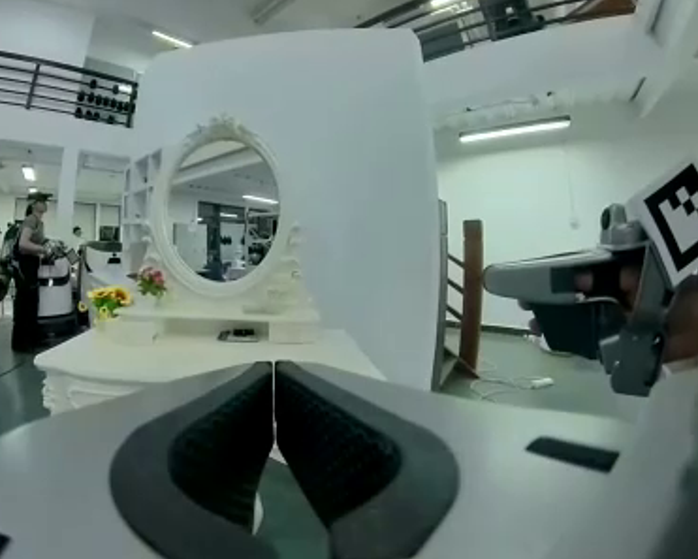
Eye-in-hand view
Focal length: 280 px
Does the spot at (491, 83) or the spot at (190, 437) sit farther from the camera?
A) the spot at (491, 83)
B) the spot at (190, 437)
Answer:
A
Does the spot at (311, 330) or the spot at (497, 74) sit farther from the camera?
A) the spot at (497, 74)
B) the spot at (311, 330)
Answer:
A
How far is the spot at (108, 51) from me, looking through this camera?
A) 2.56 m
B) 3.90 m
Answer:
A
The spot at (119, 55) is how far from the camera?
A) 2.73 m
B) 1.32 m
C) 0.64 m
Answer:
A
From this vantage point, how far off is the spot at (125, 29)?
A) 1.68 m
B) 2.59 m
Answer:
B
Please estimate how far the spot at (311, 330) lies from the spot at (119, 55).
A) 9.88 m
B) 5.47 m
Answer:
B
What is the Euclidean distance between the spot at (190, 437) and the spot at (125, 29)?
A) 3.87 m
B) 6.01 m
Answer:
B
